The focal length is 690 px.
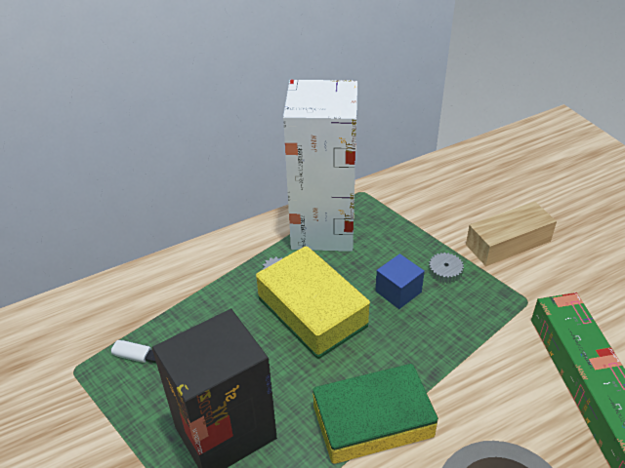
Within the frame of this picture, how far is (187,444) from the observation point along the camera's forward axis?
609mm

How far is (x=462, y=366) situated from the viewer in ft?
2.261

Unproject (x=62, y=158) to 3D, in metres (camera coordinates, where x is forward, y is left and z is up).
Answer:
(1.011, 0.365, 0.111)

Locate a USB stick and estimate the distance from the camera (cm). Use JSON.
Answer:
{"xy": [133, 351], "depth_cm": 69.7}

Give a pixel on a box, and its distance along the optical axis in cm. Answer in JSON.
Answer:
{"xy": [218, 390], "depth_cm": 53.6}

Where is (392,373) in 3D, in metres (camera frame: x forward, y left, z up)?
(0.647, -0.074, -0.131)

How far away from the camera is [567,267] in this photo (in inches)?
30.87

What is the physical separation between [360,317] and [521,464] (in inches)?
8.41

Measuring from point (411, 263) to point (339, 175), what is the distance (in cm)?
12.4

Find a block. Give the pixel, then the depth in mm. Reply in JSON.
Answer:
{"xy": [399, 281], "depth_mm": 727}

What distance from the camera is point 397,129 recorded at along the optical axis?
51.78 inches

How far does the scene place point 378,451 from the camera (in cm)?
62.0

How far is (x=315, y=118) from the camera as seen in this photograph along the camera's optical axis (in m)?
0.685

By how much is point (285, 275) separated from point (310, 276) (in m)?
0.026

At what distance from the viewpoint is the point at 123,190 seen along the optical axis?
1.097 meters

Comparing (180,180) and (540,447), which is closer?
(540,447)

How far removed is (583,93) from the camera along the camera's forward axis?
8.271 feet

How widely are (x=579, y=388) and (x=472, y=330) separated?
122 millimetres

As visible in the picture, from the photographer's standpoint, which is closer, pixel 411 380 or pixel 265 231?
pixel 411 380

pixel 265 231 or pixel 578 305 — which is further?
pixel 265 231
